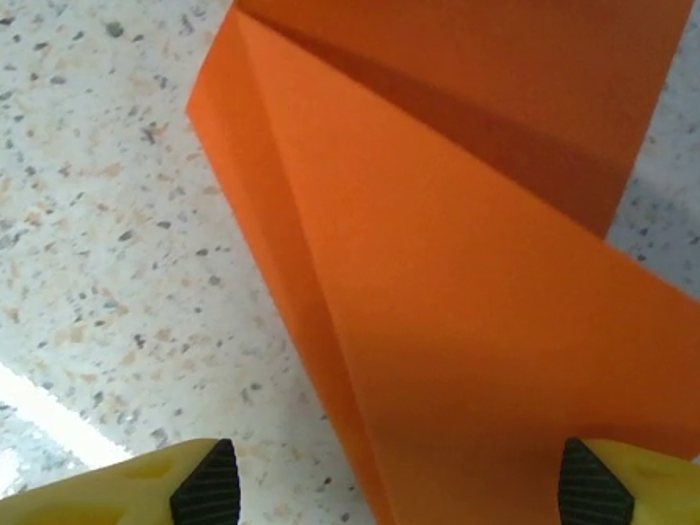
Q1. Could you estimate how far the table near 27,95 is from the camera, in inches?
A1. 5 inches.

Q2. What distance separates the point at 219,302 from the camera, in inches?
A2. 5 inches.

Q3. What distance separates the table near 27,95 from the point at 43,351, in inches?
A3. 2 inches.

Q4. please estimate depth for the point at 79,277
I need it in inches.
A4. 5 inches.

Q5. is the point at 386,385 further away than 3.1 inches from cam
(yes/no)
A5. Yes.

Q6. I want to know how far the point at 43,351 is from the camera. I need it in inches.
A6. 5 inches.

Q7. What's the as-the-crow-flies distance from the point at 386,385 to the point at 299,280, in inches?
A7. 1 inch.

